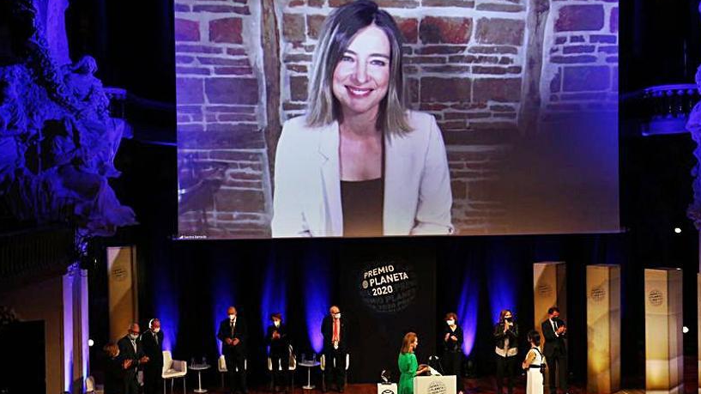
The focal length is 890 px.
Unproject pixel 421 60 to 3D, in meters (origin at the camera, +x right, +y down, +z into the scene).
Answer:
(0.94, -1.79, 11.71)

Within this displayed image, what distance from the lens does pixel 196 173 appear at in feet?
38.5

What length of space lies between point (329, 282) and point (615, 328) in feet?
13.6

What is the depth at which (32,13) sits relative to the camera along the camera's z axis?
10.8 meters

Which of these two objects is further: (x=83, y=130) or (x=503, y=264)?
(x=503, y=264)

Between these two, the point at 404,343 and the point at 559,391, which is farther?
the point at 559,391

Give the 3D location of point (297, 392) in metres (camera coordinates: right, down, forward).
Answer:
(-0.75, 2.77, 12.61)

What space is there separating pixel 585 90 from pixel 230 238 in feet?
16.9

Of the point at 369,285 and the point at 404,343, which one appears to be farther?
the point at 369,285

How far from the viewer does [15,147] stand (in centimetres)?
1059

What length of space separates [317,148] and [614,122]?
4.07 m

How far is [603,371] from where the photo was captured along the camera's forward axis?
40.7ft

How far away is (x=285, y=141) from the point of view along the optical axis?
1177 centimetres

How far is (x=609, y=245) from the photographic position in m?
13.7

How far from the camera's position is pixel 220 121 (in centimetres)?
1168

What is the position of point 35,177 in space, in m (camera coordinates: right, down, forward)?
(-3.83, -0.24, 10.90)

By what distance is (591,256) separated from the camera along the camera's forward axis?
44.8ft

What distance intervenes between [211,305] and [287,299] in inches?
43.7

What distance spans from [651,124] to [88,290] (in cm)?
899

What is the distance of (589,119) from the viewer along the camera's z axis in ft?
39.6

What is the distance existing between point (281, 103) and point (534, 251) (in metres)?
4.63
